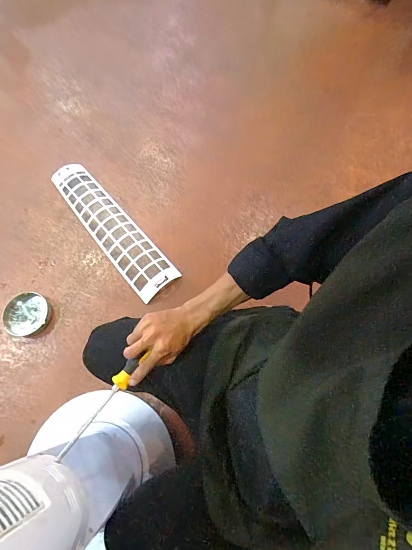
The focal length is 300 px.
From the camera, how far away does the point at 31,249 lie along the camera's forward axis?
90.4 cm

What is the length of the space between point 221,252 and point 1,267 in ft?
2.126

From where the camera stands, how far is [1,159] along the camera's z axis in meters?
1.061

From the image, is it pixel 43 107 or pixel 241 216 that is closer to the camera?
pixel 241 216

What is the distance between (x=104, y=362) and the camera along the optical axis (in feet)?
2.032

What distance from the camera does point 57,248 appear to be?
91.0 centimetres

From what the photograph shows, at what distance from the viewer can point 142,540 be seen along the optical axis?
1.840 ft

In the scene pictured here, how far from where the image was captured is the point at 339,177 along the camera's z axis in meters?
0.984

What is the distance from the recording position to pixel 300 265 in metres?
0.405

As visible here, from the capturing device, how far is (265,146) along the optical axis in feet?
3.663

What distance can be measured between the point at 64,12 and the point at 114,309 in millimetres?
1176

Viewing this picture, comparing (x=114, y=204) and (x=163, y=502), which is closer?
(x=163, y=502)

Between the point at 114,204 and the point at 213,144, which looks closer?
the point at 114,204

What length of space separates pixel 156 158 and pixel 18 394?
0.817 meters

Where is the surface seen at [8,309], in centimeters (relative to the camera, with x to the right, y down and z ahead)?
(-52.9, 9.2, 81.1)

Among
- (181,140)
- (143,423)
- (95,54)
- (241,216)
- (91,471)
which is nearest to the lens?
(91,471)

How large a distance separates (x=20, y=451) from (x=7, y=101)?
3.959 ft

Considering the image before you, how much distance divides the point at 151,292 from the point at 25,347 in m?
0.363

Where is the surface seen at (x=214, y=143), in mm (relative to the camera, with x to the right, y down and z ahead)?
(31, -472, 1086)

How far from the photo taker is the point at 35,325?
2.730ft

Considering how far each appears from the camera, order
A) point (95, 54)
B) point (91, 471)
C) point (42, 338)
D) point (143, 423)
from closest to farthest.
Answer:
point (91, 471) < point (143, 423) < point (42, 338) < point (95, 54)

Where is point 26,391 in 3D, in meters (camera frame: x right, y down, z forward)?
(-0.455, 0.294, 0.766)

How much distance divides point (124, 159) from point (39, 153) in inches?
12.44
